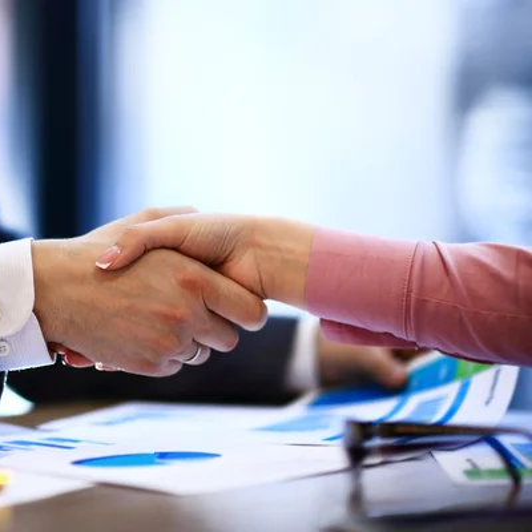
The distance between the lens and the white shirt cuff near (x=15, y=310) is 854 millimetres.
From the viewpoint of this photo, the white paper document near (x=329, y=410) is 979 millimetres away.
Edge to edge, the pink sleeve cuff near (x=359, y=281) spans 65 millimetres.
